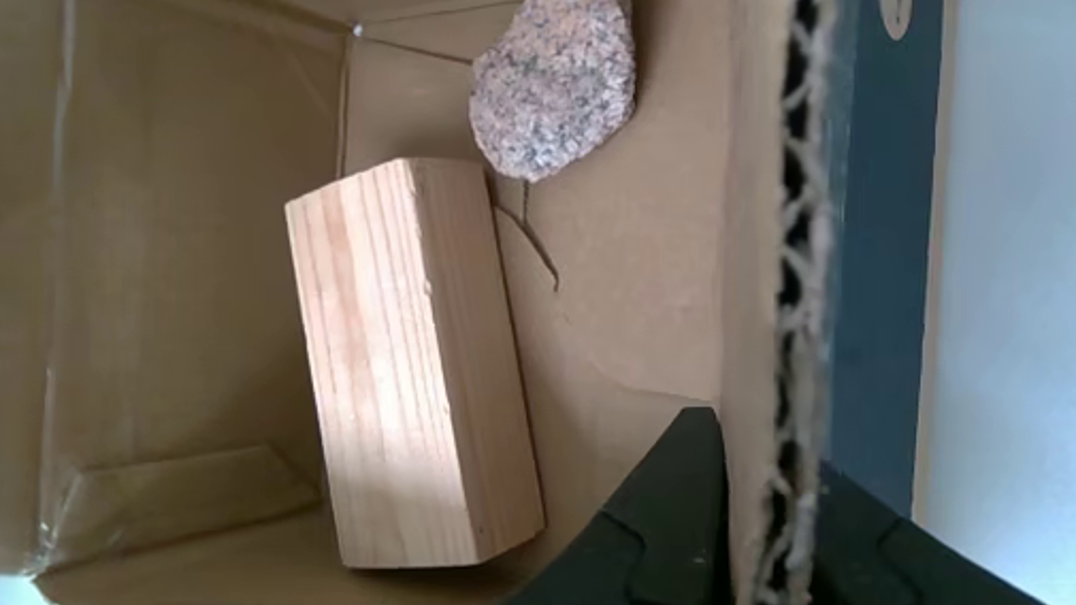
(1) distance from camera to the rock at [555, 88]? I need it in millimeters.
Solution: approximately 237 mm
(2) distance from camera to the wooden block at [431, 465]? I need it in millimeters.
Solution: approximately 242 mm
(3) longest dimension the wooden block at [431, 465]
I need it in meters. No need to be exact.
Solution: approximately 0.12 m
